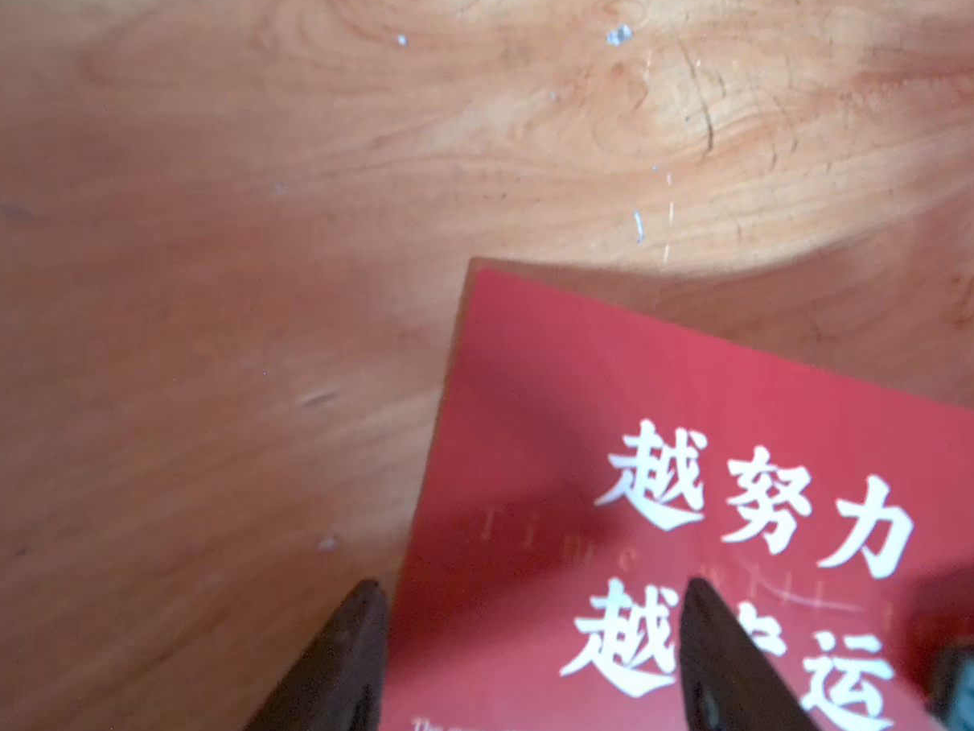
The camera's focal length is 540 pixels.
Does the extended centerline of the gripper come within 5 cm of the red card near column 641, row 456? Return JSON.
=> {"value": true}
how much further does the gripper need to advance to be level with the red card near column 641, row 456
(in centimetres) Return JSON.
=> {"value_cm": 3.1}
